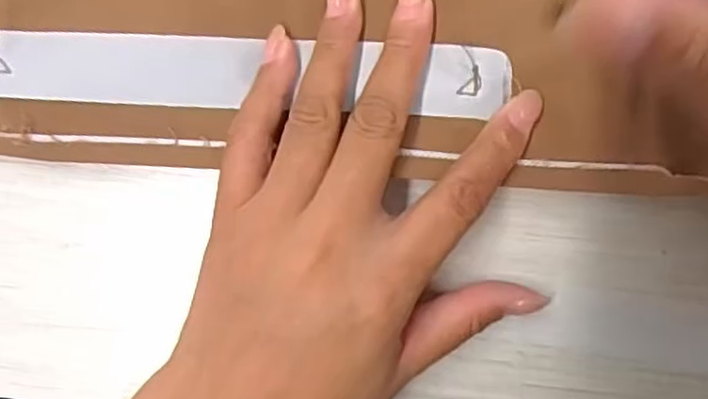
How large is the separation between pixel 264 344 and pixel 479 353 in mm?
89

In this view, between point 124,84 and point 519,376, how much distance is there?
18.2 cm

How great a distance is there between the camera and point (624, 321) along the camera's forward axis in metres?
0.254

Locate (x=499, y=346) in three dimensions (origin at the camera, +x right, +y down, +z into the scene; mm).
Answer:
(55, 56, 259)

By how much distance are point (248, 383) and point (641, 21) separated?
155 mm

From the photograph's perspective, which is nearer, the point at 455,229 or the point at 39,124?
the point at 455,229

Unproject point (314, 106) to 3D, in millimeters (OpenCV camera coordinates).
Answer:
(-13, -31, 223)

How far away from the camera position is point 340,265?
0.691 feet

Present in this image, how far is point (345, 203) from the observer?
21.6cm

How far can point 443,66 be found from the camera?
0.783ft

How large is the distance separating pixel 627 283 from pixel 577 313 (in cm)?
2.2

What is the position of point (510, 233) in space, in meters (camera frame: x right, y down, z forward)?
(0.059, 0.013, 0.256)

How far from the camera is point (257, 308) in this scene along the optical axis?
0.708ft

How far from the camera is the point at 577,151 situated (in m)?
0.235

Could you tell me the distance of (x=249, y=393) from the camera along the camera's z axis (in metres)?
0.217

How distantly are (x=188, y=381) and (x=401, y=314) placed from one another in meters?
0.074

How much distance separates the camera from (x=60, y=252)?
0.270 metres

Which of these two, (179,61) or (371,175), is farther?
(179,61)

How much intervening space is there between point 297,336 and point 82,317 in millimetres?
113

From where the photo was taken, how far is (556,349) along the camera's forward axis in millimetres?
257

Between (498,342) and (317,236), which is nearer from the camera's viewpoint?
(317,236)
